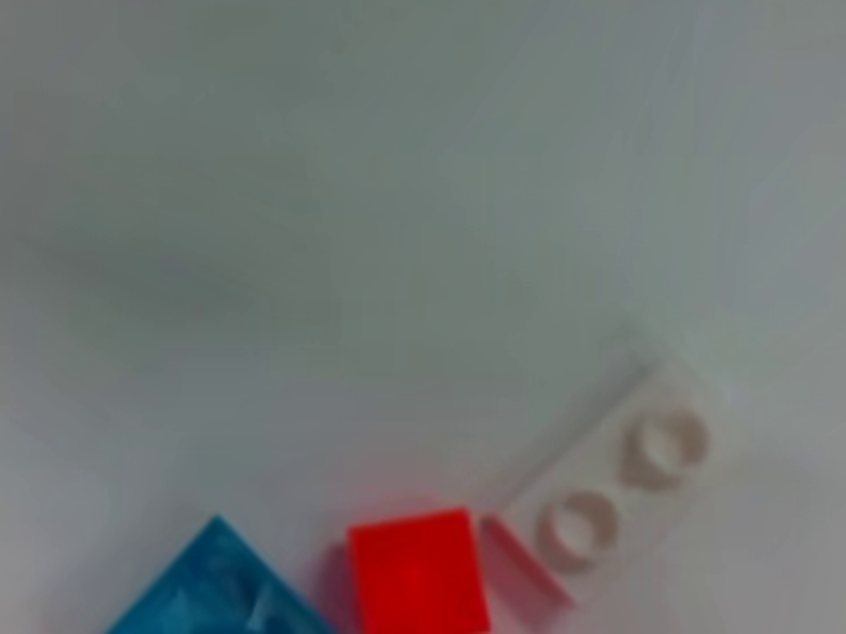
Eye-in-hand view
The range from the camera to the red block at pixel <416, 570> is 18 centimeters.
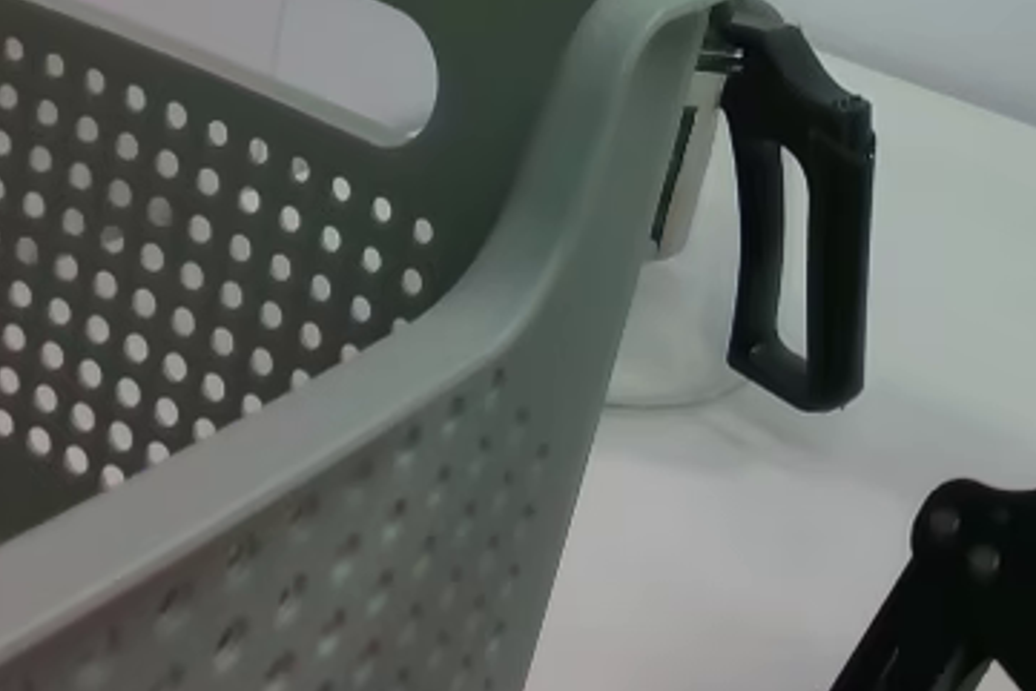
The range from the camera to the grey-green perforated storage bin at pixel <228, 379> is 34 centimeters.
